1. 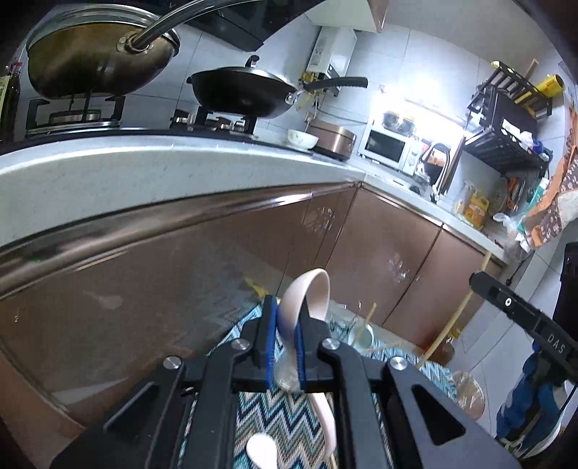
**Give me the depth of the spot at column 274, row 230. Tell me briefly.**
About 39.8 cm.

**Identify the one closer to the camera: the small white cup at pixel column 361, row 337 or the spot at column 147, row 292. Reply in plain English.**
The spot at column 147, row 292, by the look of it.

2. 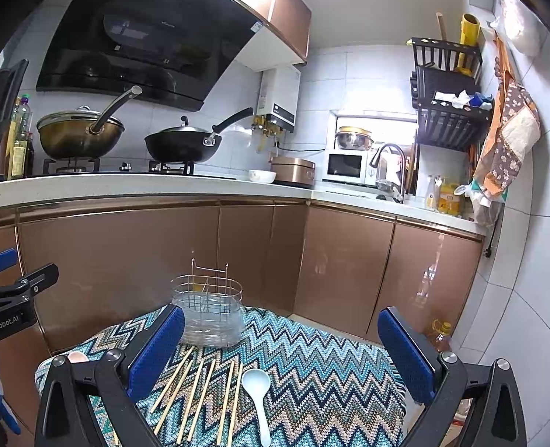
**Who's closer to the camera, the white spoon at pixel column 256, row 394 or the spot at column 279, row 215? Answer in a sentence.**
The white spoon at pixel column 256, row 394 sits closer.

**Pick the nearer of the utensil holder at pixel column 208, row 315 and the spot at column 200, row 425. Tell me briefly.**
Going with the spot at column 200, row 425.

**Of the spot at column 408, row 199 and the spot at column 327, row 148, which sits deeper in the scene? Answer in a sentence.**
The spot at column 327, row 148 is the more distant one.

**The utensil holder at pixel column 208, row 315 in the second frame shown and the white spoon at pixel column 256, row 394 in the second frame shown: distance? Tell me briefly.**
About 17.6 cm, straight-line.

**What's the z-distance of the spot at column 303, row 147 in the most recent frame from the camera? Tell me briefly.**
Around 177.2 cm.

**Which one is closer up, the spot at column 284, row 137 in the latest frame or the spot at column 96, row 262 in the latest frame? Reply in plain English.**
Should be the spot at column 96, row 262 in the latest frame.

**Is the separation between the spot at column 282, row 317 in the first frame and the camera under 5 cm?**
no

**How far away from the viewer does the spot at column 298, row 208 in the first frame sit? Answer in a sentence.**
I'd say 45.2 cm.

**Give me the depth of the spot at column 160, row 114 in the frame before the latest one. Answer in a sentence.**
That's 57.6 cm.

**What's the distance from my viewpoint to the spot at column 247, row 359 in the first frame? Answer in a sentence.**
The depth is 7.5 cm.

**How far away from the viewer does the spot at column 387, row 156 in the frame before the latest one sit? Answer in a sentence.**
That's 133.5 cm.

